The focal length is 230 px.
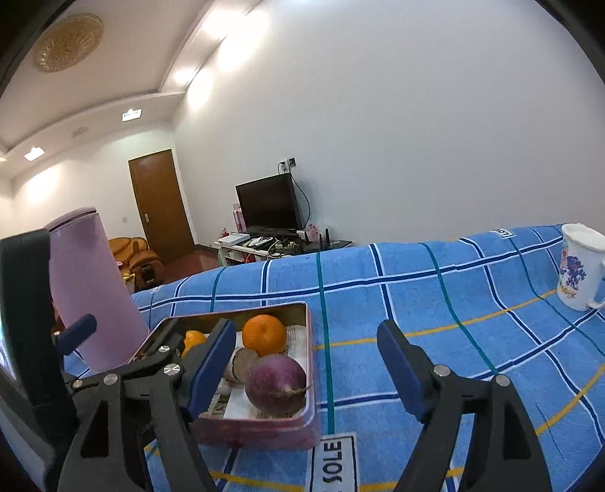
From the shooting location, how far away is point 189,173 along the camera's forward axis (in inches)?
133.46

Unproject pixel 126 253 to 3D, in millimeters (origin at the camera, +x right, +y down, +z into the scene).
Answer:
(-2789, -127, 2833)

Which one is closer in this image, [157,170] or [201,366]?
[201,366]

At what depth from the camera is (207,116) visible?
7.808ft

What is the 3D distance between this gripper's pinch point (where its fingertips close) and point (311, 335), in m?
0.084

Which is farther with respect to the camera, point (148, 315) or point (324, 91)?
point (324, 91)

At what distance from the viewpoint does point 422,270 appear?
276 mm

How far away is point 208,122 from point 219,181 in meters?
0.823

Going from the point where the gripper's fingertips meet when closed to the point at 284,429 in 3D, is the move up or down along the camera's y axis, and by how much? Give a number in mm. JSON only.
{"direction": "down", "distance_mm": 72}

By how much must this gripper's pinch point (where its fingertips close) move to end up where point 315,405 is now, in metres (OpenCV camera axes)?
(0.006, 0.064, 0.011)

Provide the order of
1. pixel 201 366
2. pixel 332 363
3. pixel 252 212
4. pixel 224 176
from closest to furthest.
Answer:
1. pixel 201 366
2. pixel 332 363
3. pixel 252 212
4. pixel 224 176

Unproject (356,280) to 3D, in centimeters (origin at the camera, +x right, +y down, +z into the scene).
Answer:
(6.5, 2.4, 29.2)

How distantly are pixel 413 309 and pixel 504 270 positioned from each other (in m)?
0.159

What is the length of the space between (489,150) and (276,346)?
4.013 feet

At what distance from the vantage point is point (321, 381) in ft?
0.661

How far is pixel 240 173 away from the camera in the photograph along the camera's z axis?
229.1 centimetres

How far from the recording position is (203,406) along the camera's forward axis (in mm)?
73

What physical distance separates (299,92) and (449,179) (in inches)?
47.50

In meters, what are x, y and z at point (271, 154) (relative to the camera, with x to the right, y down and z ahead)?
(-0.293, -0.922, 1.859)

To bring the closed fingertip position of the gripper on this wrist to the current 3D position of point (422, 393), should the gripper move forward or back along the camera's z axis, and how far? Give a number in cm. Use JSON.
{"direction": "back", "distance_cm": 6.2}

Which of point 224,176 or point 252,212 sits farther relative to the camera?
point 224,176

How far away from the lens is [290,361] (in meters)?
0.173

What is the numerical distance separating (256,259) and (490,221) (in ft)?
5.935

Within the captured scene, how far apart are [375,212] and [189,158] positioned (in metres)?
3.257

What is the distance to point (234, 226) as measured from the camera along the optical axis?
9.169ft

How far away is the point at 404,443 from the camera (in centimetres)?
11.7

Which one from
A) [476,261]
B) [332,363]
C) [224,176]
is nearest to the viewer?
[332,363]
